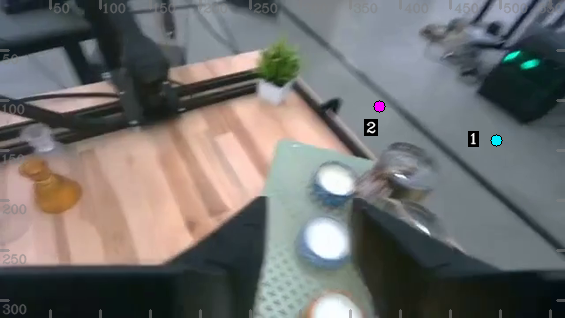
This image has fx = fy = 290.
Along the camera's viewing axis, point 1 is 2.21 m out.
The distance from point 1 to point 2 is 0.94 m.
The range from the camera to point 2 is 2.27 m.
